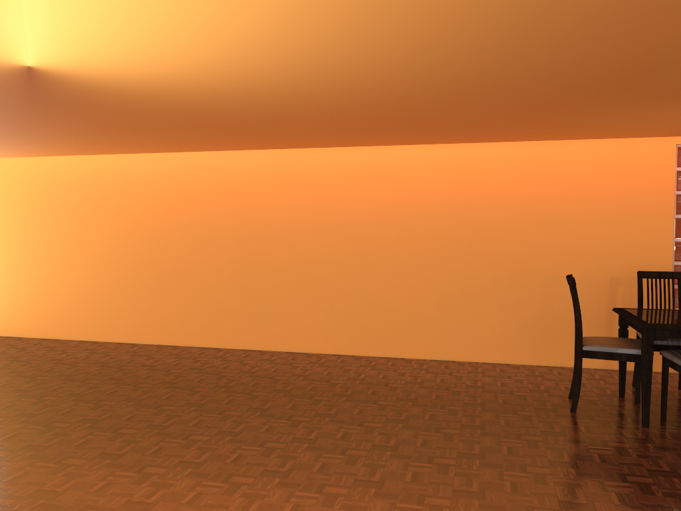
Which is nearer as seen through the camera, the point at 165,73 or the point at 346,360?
the point at 165,73

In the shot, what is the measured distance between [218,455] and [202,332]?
2650mm

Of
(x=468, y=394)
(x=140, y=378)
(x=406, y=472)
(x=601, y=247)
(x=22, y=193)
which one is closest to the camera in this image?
(x=406, y=472)

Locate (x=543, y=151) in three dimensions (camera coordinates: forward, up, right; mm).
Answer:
(4612, 814, 1589)

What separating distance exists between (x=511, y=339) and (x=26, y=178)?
4776 mm

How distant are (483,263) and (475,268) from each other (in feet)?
0.26

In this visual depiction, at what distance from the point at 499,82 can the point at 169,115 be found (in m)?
1.80

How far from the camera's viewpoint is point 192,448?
292 centimetres

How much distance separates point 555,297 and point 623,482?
2.25 metres

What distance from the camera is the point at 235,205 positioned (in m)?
5.25

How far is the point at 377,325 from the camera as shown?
4.99m

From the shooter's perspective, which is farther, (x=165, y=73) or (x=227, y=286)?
(x=227, y=286)

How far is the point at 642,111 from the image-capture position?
3145 millimetres

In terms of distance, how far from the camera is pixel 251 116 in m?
3.30

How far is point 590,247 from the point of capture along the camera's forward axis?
4562 millimetres

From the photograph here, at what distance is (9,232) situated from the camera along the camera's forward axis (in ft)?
19.1

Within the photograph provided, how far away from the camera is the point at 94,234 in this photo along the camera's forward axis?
5.60 metres

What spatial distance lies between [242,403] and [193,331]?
75.0 inches

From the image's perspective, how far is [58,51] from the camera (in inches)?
82.3

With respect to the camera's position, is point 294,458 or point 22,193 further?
point 22,193

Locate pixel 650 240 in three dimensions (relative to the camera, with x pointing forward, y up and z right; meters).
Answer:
(4.46, 0.11, 2.35)

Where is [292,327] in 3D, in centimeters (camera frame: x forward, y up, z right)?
(517, -63, -42)

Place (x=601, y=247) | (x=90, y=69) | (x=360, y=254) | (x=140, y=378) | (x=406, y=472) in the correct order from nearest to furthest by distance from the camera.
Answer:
1. (x=90, y=69)
2. (x=406, y=472)
3. (x=140, y=378)
4. (x=601, y=247)
5. (x=360, y=254)
